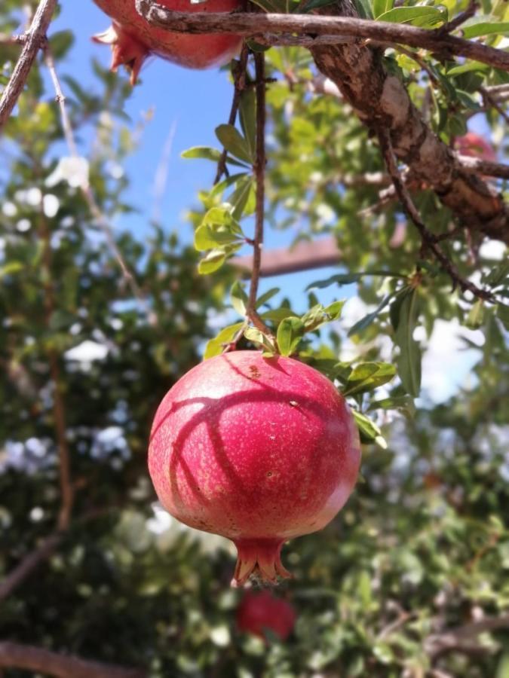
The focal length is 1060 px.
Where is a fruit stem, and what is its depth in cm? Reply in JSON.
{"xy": [259, 194], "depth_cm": 49.5}
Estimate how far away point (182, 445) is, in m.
0.429
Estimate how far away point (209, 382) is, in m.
0.435
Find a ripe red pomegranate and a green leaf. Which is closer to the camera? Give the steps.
Ripe red pomegranate: pixel (255, 455), depth ≈ 41.6 cm
Green leaf: pixel (409, 344), depth ≈ 51.7 cm
Depths: 41.6 < 51.7
Closer: ripe red pomegranate
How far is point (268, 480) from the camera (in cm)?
41.5
